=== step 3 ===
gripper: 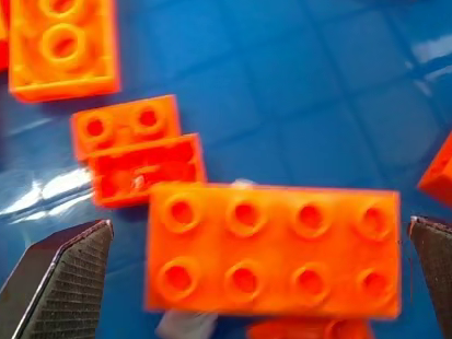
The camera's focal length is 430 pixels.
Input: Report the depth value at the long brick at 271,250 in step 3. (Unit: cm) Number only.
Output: 10.3
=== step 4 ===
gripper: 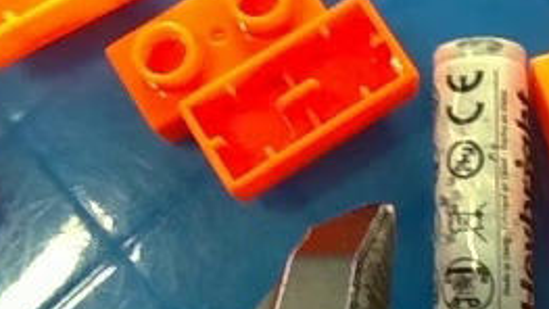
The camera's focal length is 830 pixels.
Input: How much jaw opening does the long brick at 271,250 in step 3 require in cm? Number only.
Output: 3.0
